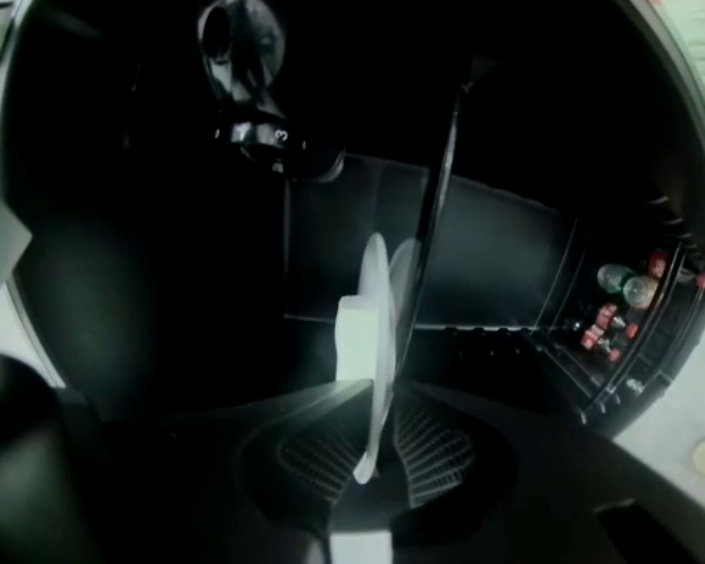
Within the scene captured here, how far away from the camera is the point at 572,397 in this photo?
208 mm

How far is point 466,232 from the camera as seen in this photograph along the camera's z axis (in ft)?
0.894

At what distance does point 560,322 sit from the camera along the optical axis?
1.044 feet

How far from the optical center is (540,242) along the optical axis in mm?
261

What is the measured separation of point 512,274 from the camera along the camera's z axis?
0.292 m

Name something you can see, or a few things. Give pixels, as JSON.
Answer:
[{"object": "white plate", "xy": [379, 315]}]

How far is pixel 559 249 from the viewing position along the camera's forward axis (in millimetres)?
260

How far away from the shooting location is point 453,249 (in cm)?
28.7
